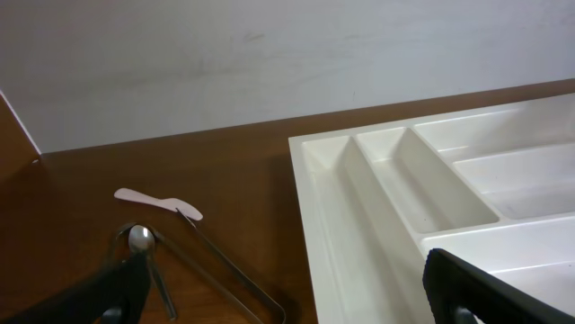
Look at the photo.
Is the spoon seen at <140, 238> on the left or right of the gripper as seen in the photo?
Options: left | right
left
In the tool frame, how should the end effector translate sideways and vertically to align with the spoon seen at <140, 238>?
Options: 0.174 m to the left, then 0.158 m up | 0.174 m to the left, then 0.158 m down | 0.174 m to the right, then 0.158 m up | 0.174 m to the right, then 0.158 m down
0.174 m to the left, then 0.158 m down
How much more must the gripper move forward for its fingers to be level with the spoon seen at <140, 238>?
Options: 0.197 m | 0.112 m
0.197 m
